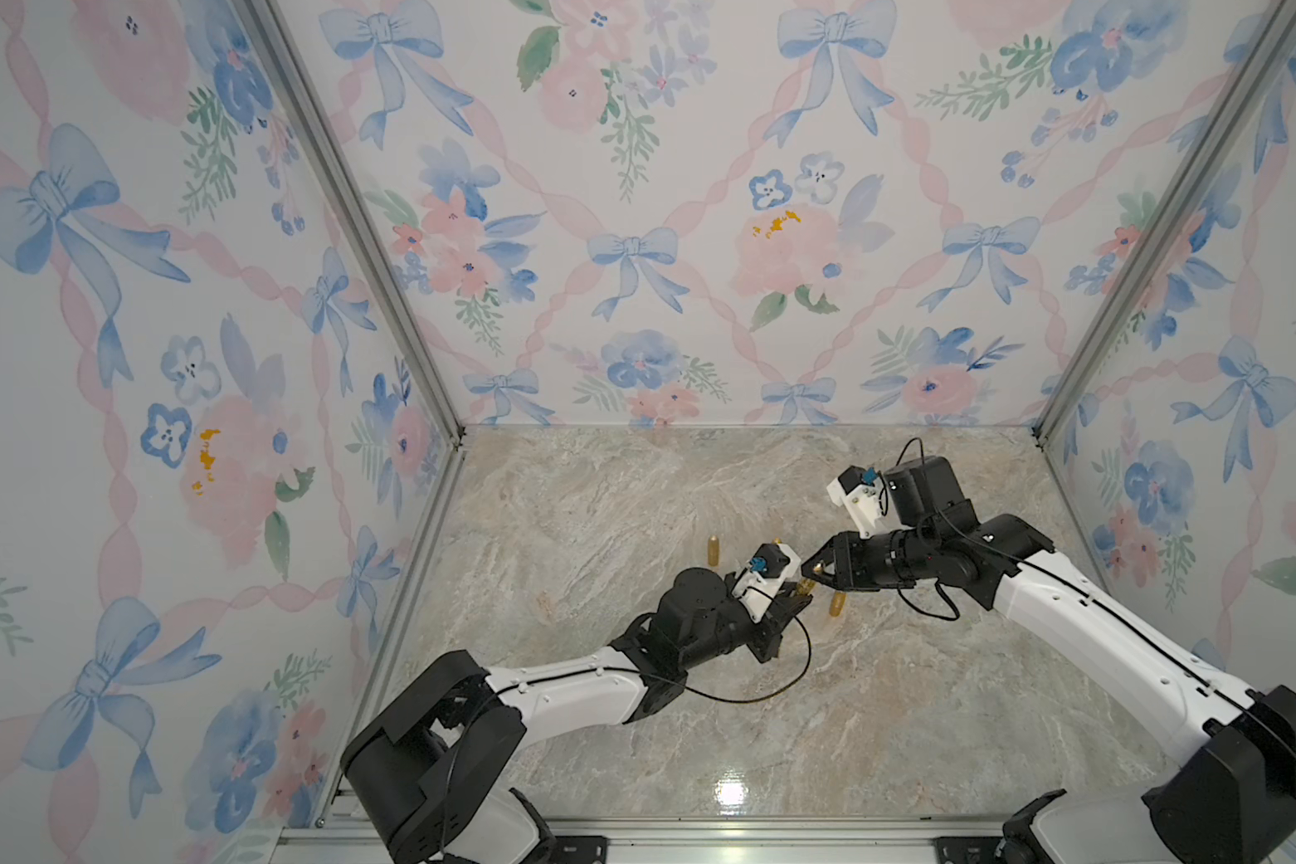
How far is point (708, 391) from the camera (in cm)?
120.4
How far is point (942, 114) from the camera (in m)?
0.836
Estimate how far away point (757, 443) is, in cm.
121.5
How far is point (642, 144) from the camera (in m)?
0.863
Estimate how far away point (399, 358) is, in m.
1.087
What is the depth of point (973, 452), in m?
1.206
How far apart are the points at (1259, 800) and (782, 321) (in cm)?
87.1
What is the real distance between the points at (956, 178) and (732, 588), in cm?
67.9
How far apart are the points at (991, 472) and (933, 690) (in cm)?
47.0
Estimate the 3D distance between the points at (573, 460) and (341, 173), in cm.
56.1
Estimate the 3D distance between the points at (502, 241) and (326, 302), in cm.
26.6
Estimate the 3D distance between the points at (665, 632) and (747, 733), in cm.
29.6
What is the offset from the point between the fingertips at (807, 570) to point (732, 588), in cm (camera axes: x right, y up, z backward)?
-9.7, -1.9, 3.0
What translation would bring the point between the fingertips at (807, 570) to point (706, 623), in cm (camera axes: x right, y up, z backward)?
-12.8, -3.9, 13.6
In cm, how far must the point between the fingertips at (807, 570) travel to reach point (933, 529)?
20.9
